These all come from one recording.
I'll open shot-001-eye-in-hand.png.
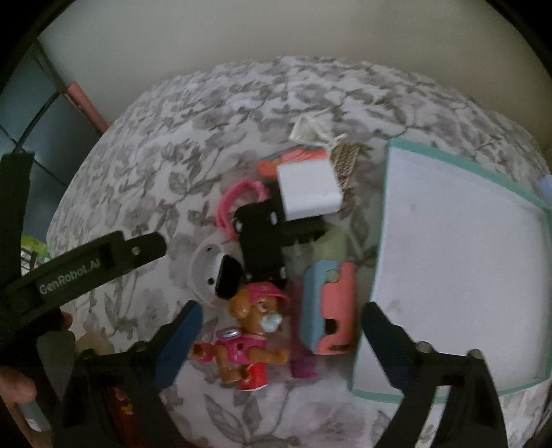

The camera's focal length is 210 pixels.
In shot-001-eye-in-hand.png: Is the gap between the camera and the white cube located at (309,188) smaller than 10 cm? no
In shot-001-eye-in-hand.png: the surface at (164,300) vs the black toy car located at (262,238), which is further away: the surface at (164,300)
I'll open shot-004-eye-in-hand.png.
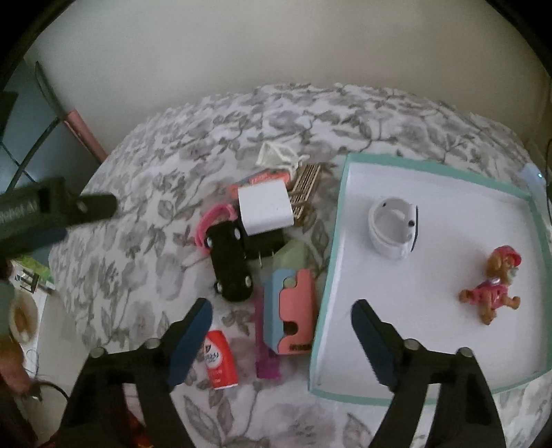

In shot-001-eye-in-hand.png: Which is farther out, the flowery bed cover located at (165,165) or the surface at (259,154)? the flowery bed cover located at (165,165)
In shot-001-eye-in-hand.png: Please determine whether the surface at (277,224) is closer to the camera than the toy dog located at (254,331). no
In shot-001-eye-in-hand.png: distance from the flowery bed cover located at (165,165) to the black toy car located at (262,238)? about 23.0 cm
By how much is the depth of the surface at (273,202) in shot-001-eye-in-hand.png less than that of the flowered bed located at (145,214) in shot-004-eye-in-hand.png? 12.6 cm
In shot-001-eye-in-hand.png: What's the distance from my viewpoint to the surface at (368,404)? about 12.4 cm
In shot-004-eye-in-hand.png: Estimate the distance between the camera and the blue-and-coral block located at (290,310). about 15.6 cm
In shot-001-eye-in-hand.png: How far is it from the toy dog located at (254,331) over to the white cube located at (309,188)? about 10.6 cm
